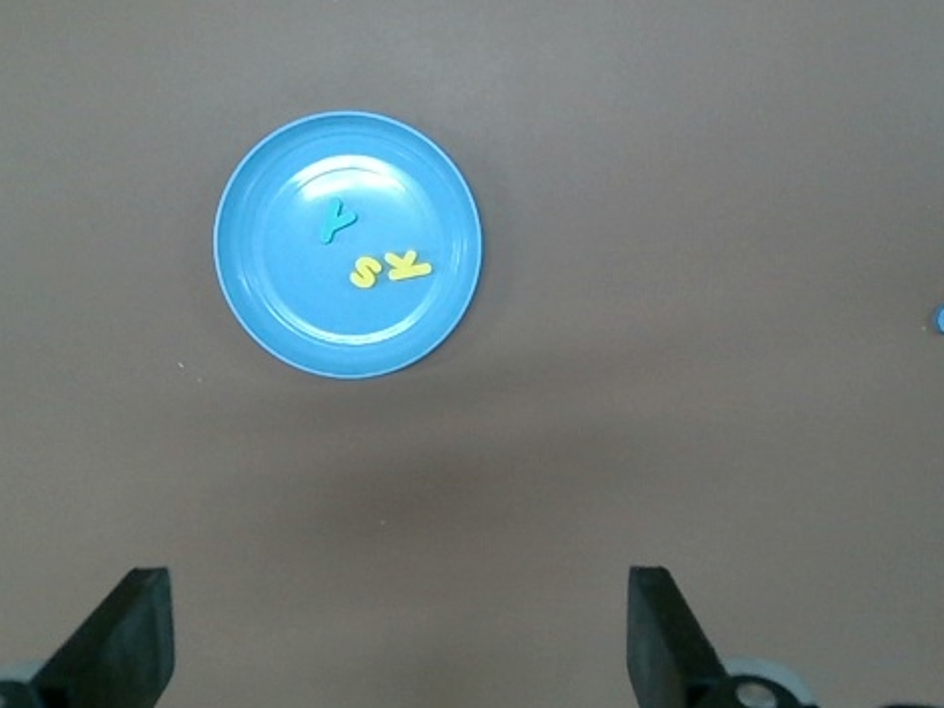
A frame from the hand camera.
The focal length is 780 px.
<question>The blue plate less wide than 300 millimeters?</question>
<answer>yes</answer>
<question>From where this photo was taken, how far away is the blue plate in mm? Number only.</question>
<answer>588</answer>
